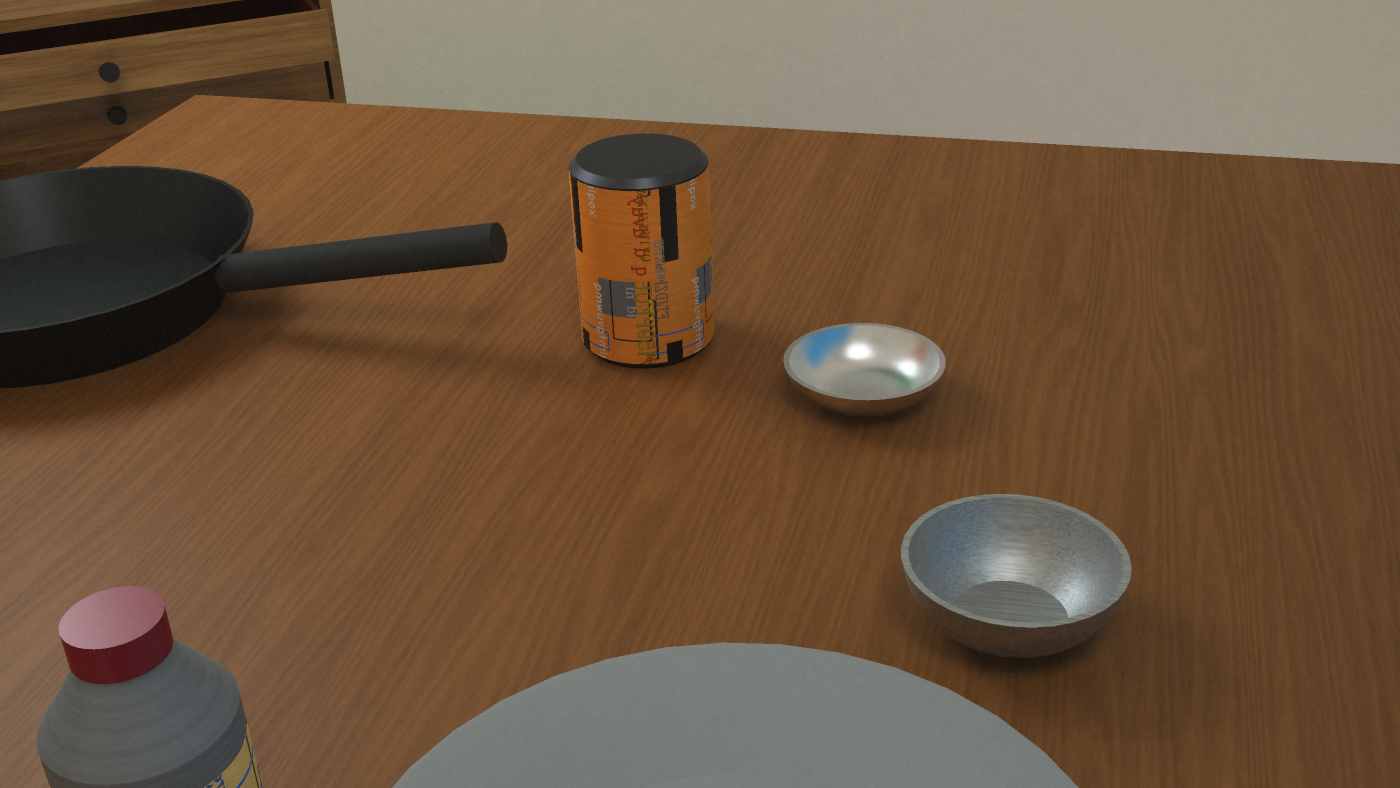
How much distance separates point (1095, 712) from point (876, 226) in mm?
466

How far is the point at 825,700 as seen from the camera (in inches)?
22.67

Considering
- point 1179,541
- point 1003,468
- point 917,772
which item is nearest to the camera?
point 917,772

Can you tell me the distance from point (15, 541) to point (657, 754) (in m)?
0.341

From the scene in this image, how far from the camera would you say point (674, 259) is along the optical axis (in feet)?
2.634

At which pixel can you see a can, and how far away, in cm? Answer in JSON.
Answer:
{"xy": [643, 249], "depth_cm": 79.5}

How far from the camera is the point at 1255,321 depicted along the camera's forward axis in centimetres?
85.8

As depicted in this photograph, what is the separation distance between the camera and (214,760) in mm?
463

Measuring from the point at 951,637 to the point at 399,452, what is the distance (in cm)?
29.8

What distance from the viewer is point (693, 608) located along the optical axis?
650 mm

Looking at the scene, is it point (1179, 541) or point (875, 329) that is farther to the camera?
point (875, 329)

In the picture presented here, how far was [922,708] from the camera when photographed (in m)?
0.566

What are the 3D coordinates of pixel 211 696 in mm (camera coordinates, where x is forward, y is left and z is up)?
(467, 149, -92)

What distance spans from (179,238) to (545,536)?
0.426 m

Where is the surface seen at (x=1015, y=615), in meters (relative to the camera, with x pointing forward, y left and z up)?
(0.632, -0.130, -0.091)

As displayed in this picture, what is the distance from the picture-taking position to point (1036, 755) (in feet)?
1.767

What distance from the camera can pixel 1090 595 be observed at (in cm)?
62.9

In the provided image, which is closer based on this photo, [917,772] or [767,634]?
[917,772]
